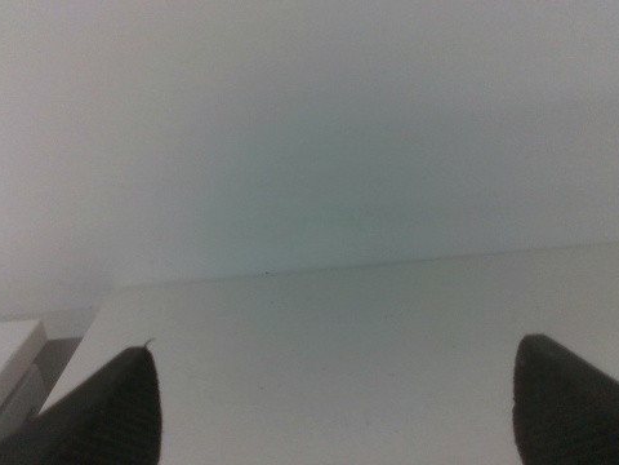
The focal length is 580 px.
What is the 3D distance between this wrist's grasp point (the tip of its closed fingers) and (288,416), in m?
0.334

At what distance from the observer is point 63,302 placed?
678mm

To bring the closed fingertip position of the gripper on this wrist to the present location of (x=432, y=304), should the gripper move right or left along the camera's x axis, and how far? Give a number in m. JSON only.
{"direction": "right", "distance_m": 0.114}

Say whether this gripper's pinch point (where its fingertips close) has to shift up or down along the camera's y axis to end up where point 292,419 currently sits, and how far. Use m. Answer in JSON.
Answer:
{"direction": "down", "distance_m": 0.109}

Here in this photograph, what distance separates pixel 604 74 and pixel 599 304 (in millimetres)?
239

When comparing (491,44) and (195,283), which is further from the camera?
(195,283)

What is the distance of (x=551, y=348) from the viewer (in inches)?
4.19

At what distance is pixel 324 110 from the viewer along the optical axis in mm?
601

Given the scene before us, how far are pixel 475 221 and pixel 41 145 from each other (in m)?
0.469

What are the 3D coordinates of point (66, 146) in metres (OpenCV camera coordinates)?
(-0.248, -0.088, 0.607)

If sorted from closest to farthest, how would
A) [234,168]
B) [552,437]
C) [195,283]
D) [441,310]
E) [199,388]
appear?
[552,437], [199,388], [441,310], [234,168], [195,283]

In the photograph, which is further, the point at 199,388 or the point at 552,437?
the point at 199,388

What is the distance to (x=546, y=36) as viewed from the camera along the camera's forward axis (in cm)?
58.1

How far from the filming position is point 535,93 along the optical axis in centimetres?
60.2

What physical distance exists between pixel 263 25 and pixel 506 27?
239mm

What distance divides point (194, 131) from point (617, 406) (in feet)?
1.839

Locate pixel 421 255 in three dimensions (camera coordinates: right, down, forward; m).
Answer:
(0.129, 0.026, 0.670)

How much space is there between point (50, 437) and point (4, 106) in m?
0.592

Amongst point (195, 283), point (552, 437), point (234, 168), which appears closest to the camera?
point (552, 437)

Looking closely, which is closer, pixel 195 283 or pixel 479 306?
pixel 479 306

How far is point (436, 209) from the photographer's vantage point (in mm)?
649

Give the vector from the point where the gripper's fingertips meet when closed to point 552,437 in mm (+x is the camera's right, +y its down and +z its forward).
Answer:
(35, 6, -18)

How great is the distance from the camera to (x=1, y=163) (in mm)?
611

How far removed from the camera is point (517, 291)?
577 millimetres

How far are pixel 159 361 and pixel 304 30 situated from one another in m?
0.340

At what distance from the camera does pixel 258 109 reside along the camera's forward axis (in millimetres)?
599

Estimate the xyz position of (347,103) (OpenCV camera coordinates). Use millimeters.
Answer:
(39, -132, 599)
